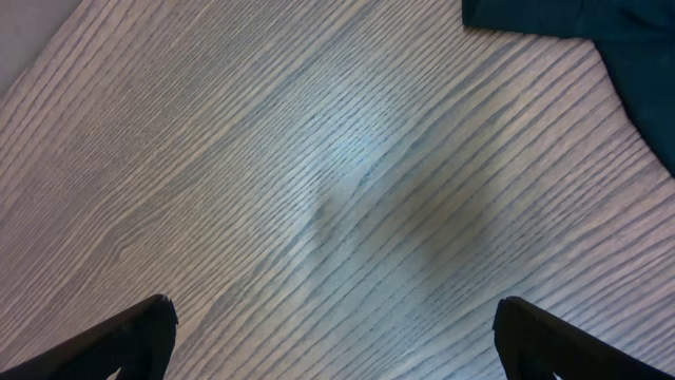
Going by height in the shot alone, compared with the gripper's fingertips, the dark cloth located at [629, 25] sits higher.
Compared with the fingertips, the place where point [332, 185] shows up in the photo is higher.
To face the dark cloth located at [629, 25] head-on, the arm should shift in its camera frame up.
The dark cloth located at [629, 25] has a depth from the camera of 0.208m.
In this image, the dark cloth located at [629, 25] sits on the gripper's right.
